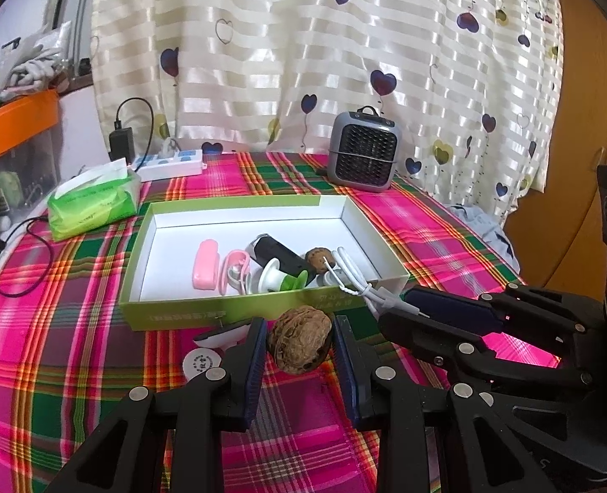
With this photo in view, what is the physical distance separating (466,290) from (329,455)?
0.242 m

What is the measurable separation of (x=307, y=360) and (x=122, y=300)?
14.3 centimetres

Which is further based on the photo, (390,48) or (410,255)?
(390,48)

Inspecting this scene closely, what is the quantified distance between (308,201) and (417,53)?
0.474m

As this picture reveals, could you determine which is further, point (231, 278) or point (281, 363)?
point (231, 278)

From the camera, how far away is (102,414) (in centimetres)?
10.7

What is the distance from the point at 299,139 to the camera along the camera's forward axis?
54.9cm

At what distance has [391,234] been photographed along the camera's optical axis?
33.9cm

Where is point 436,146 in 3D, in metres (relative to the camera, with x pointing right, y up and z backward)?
(0.388, 0.295, -0.643)

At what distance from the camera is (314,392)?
0.519 feet

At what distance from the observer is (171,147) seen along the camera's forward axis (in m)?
0.415

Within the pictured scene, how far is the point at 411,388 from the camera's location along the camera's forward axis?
0.218 feet

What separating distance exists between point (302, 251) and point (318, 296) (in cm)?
8.8

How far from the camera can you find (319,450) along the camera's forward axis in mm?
124

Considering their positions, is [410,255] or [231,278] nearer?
[231,278]

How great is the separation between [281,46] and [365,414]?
57.1 centimetres

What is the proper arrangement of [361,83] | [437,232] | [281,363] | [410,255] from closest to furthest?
[281,363] < [410,255] < [437,232] < [361,83]

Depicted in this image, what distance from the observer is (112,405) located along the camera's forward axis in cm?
11.6

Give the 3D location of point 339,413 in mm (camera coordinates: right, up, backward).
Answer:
(25, -112, -147)

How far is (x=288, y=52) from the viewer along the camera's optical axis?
0.410 meters

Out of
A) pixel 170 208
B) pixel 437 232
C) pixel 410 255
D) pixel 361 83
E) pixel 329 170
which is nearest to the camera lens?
pixel 170 208

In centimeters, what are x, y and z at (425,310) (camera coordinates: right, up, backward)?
(6.9, -3.6, -13.2)

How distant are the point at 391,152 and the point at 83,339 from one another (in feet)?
1.555
